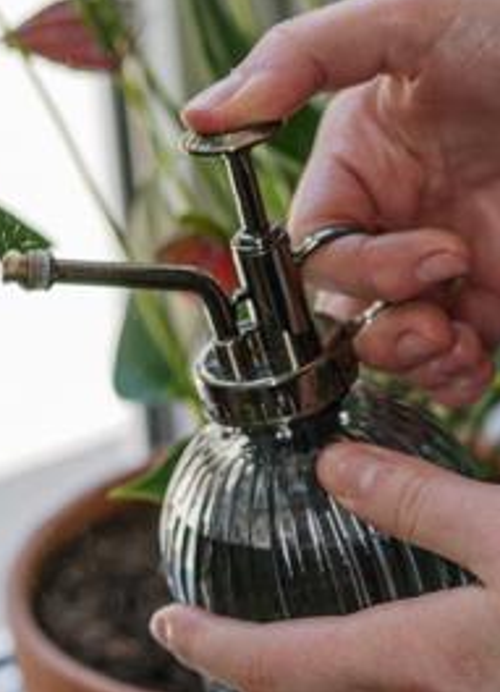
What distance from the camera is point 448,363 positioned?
77 centimetres

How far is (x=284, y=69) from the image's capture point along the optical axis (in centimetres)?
64

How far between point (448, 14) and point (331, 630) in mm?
220

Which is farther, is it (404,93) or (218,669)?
(404,93)

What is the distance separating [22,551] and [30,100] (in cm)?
32

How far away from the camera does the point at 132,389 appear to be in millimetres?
884

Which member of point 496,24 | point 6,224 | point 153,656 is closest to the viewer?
point 6,224

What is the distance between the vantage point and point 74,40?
0.77m

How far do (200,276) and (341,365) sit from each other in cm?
6

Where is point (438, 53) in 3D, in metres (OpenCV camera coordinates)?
(0.07, -0.10, 0.71)

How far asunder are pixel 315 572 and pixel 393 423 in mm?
60

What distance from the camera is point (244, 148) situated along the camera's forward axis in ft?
1.92

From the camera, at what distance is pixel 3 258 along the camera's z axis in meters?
0.55

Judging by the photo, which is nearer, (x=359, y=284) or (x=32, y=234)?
(x=32, y=234)

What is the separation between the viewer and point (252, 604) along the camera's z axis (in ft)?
2.12

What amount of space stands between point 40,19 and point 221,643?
269 millimetres

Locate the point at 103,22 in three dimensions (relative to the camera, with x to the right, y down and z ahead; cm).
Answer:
(-6, -13, 82)

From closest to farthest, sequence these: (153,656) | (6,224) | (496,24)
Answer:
(6,224)
(496,24)
(153,656)

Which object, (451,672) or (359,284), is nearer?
(451,672)

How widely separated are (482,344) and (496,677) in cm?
24

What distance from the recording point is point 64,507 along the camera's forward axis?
3.19 ft

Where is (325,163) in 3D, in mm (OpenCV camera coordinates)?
(28, -68, 766)

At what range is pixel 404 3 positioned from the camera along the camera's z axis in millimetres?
684
